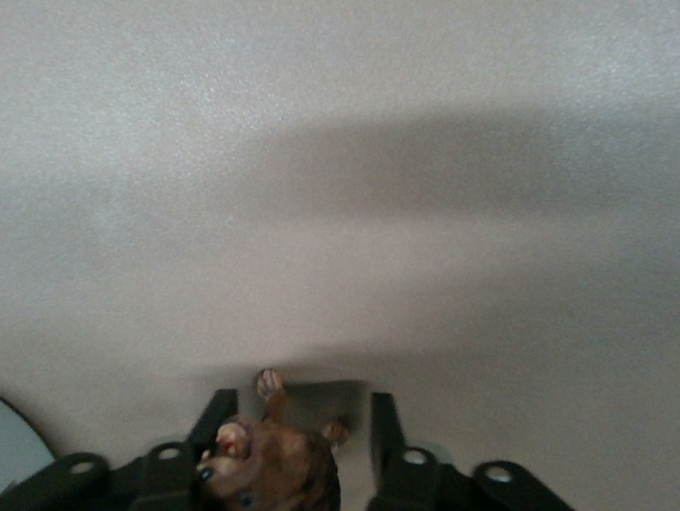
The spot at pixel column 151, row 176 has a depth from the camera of 15 centimeters.
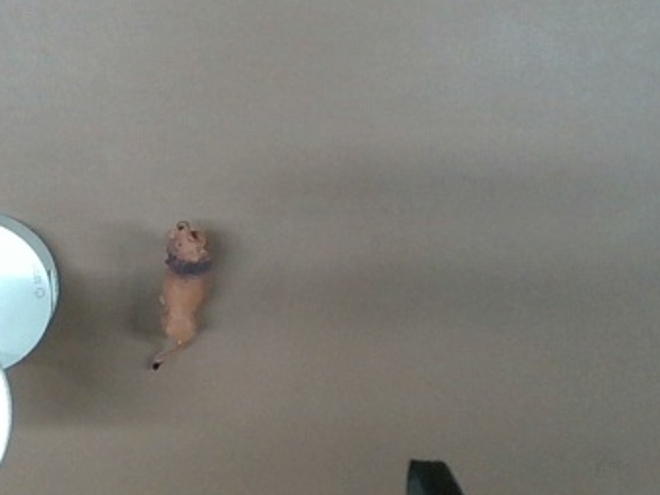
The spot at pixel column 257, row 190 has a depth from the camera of 59 centimeters.
